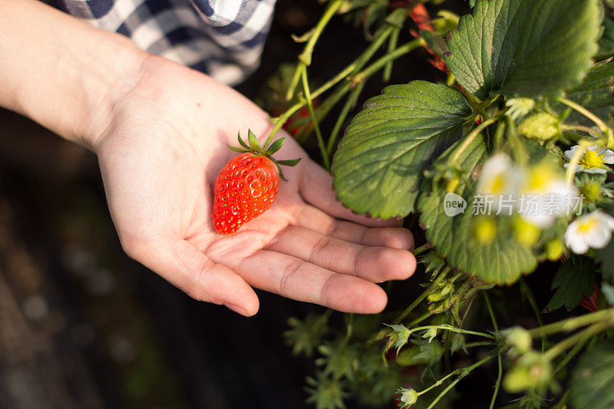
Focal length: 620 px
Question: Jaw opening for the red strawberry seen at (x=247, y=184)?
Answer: 0.9 inches

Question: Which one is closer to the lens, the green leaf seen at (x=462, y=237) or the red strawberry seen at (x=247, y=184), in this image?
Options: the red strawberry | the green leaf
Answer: the green leaf

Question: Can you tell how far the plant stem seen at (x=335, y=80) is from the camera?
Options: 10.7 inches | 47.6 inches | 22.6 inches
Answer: 10.7 inches

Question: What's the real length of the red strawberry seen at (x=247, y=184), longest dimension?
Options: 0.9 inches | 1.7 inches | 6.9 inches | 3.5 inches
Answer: 1.7 inches

